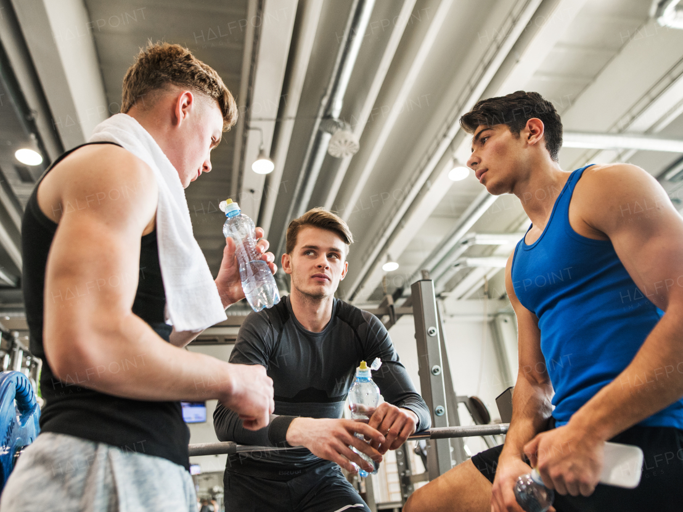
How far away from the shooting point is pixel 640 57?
4395mm

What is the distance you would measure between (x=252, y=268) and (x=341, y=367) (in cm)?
58

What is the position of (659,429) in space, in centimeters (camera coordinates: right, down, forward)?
(68, 37, 103)

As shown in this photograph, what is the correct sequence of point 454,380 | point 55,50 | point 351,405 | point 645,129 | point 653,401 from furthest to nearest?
point 454,380, point 645,129, point 55,50, point 351,405, point 653,401

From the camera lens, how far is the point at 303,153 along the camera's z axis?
509 centimetres

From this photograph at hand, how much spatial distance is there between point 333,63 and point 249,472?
3.00 meters

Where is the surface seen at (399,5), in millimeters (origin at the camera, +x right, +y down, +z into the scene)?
(431, -1886, 3565)

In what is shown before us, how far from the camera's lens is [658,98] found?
4344 millimetres

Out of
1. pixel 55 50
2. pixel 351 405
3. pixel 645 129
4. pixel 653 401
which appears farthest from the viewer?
pixel 645 129

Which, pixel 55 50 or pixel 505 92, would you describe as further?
pixel 505 92

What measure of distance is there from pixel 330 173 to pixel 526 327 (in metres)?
4.22

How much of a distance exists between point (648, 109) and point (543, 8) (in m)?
1.88

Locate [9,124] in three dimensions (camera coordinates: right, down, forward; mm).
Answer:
(-2729, -1079, 3829)

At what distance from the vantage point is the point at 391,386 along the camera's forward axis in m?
1.76

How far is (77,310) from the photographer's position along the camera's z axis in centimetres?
61

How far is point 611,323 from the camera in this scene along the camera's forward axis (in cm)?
115

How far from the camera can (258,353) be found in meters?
1.68

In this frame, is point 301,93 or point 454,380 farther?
point 454,380

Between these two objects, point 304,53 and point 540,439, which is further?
point 304,53

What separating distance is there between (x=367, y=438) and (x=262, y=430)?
341 mm

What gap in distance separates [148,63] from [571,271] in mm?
1165

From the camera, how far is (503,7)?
145 inches

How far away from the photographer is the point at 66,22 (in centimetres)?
324
